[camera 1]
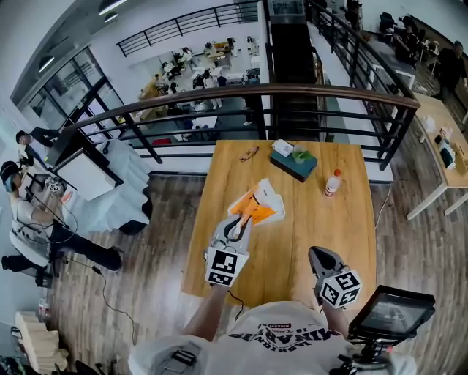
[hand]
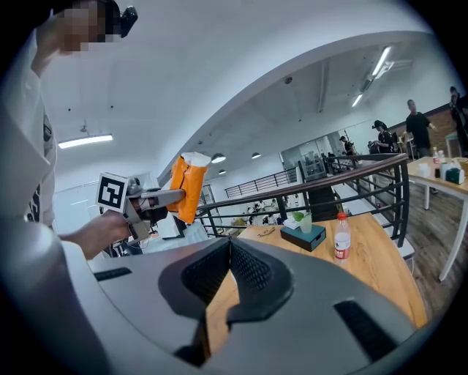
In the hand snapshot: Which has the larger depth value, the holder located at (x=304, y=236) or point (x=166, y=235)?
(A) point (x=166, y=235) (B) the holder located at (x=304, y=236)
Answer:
A
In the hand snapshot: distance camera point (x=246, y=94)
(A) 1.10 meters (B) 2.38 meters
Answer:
A
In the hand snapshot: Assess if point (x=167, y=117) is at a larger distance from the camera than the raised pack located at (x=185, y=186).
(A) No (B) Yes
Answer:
B
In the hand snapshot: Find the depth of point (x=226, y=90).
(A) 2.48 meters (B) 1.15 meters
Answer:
B
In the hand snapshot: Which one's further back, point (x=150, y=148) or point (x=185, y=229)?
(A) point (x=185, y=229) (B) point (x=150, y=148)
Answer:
B
